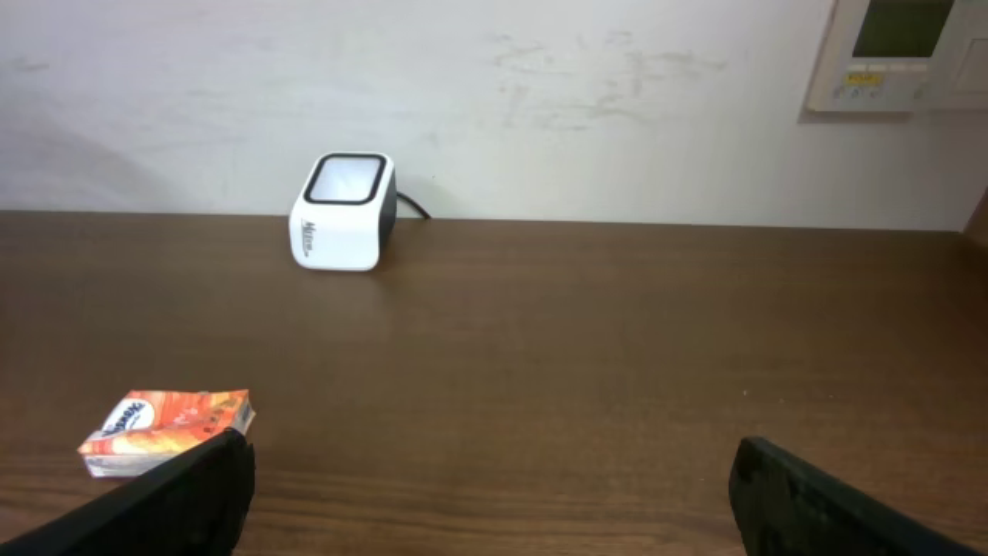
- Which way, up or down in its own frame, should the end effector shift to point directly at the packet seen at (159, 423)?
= down
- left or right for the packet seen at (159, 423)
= left
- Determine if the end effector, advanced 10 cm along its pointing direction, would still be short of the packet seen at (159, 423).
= yes
